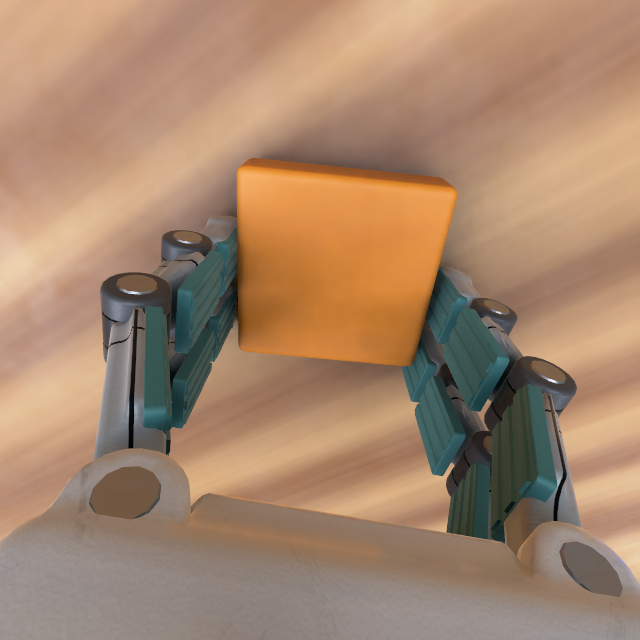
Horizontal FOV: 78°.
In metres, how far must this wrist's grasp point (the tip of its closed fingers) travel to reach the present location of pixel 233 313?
0.042

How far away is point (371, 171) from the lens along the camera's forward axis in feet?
0.437

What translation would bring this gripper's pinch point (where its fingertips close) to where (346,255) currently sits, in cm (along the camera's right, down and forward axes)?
(0.5, -2.1, -1.5)

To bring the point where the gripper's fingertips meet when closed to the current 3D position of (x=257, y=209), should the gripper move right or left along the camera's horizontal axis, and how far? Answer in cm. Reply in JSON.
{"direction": "left", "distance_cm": 2.3}

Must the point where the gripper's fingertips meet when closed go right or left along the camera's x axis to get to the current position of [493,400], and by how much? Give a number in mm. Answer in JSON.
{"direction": "right", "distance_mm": 44}

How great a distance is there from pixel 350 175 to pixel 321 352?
66mm

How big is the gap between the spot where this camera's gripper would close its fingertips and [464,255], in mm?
59

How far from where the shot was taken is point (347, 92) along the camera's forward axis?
129mm

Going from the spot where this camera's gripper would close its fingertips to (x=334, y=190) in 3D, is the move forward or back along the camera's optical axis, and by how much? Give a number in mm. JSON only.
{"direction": "back", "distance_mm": 26}

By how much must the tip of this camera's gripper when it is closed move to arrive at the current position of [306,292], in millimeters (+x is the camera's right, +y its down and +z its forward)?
(-8, -9, -8)

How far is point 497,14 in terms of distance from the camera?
11.8cm

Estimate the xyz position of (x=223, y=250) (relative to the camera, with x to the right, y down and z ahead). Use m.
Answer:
(-0.031, -0.022, 0.125)

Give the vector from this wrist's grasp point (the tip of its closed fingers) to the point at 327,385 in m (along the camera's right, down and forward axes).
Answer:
(0.000, 0.033, 0.041)

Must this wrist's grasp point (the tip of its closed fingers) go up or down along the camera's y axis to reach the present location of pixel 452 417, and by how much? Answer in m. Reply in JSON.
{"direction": "down", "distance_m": 0.031}

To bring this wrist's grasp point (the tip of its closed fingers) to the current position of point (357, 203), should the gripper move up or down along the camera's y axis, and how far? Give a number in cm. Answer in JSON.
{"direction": "up", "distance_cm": 3.6}

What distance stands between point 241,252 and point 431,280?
2.60 inches

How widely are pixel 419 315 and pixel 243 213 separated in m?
0.071

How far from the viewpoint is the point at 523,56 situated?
123 mm

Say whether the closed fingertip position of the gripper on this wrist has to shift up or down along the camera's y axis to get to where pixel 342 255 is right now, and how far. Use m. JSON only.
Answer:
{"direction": "up", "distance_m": 0.021}

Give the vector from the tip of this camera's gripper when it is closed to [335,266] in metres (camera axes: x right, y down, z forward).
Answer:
(0.002, -0.017, -0.013)
